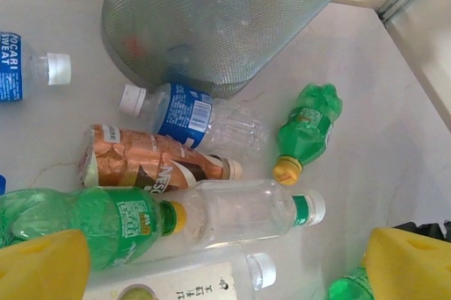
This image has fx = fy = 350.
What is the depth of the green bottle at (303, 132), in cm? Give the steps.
Real span ≈ 5.5 cm
Edge pixels: (285, 122), (326, 145)
Apparent span = √((326 − 285)² + (145 − 122)²) = 47 px
Depth = focal length × real span / apparent span = 350 × 5.5 / 47 = 41.0 cm
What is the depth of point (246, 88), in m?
0.484
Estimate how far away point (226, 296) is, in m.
0.273
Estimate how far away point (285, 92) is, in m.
0.514
